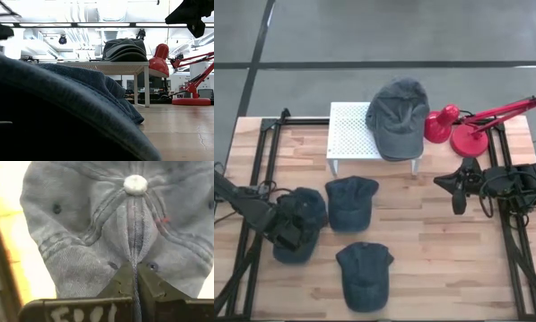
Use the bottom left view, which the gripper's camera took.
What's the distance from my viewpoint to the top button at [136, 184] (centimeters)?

12.3 cm

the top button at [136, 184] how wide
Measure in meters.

0.021 m

